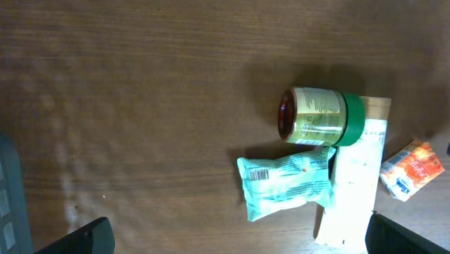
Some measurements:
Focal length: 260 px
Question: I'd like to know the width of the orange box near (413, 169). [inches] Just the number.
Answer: 2.1

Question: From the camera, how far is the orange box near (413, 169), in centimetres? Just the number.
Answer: 34.5

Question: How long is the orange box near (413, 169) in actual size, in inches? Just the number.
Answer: 3.1

